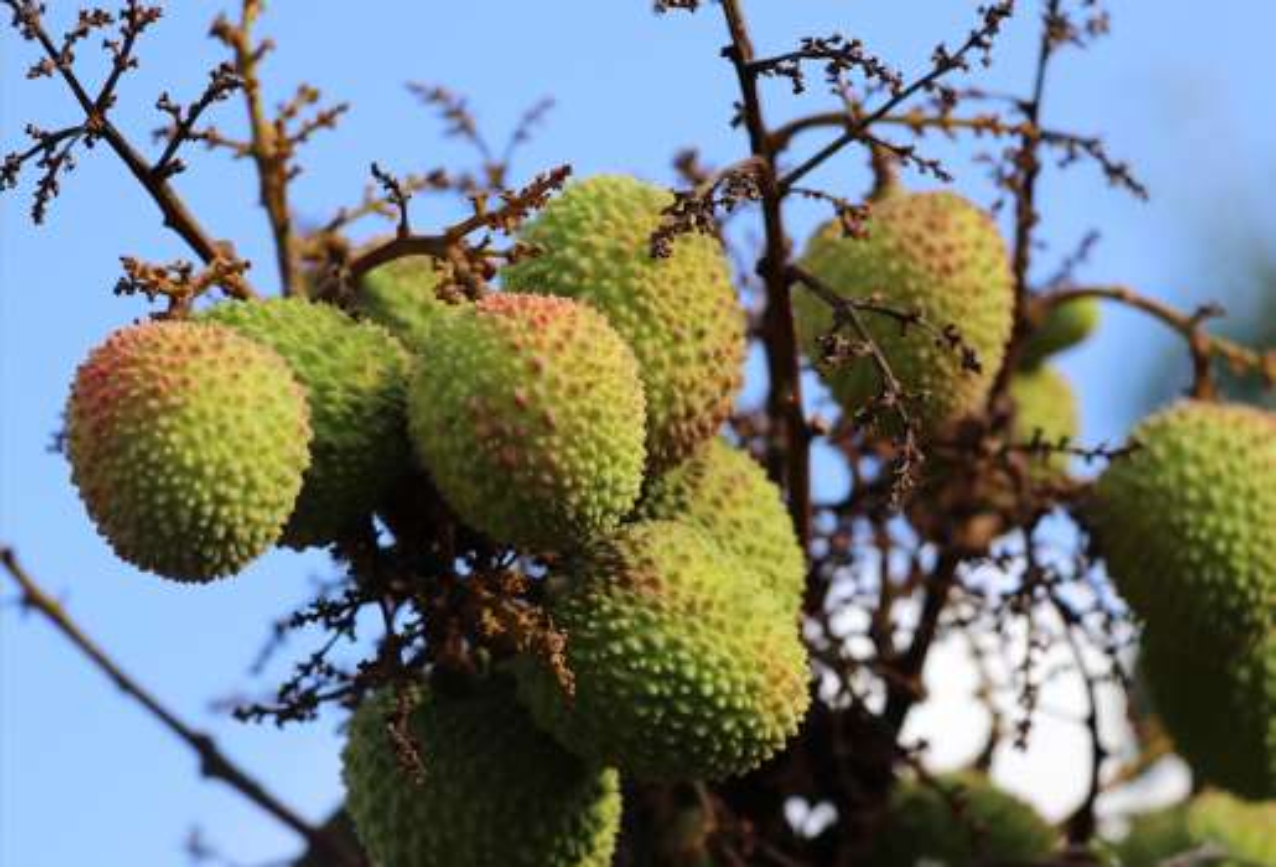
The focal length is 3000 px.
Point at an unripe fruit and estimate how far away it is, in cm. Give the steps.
Pixel: (645, 303)
Edge pixels: (571, 187), (724, 419)
Apparent size = sqrt((724 - 571)^2 + (419 - 187)^2) = 278 px
Physical size: about 3.1 cm
Depth = focal length * physical size / apparent size = 3000 * 3.1 / 278 = 33.5 cm
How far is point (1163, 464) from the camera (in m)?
0.39
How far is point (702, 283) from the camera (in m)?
0.34
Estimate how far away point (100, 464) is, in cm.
31.0
